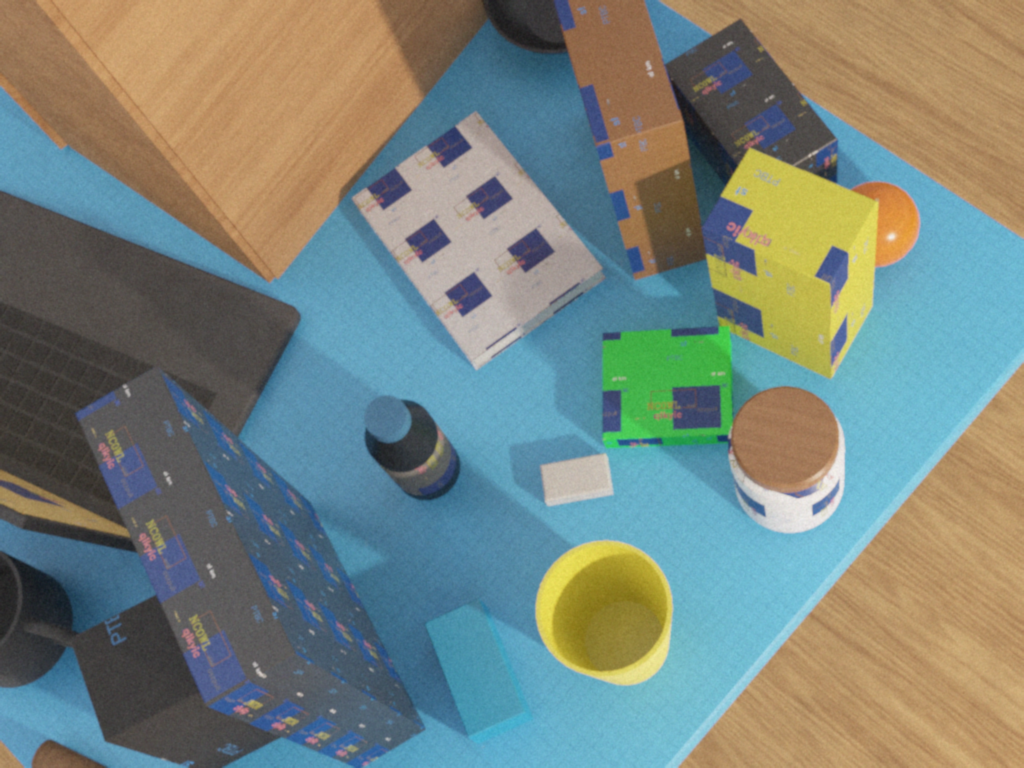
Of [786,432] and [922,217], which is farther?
[922,217]

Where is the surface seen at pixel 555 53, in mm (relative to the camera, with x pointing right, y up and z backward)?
(35, 263, -1222)

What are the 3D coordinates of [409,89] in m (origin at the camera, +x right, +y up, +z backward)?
(-0.083, 0.238, -1.243)

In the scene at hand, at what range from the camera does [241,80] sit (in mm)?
1060

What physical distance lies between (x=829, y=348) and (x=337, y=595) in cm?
37.8

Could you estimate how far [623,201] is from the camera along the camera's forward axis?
1057 mm

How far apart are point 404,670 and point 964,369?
1.496ft

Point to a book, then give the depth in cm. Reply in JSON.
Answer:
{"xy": [478, 240], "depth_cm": 119.2}

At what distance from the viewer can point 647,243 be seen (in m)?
1.122

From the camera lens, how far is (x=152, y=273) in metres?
1.247

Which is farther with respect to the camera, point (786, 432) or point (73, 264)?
point (73, 264)

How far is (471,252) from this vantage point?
119.0cm

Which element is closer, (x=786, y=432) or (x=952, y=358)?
(x=786, y=432)

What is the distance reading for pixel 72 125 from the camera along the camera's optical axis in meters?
1.201

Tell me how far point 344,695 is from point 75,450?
0.392 m

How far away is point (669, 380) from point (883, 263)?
0.176m

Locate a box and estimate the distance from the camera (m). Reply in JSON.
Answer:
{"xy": [246, 577], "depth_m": 0.840}

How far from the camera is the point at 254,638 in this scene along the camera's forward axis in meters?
0.827

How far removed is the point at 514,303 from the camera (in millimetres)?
1167
